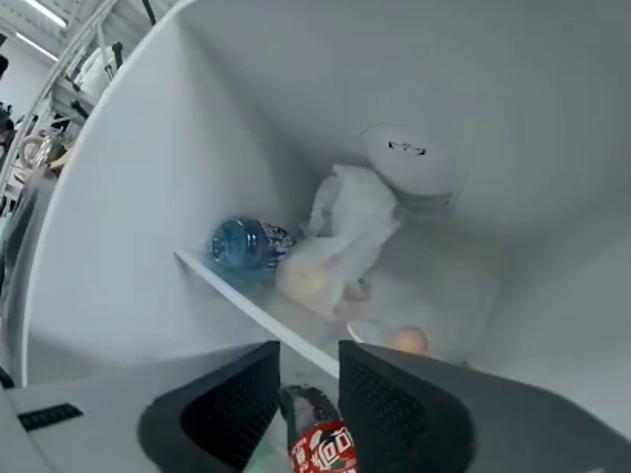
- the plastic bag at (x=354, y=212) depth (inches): 10.4
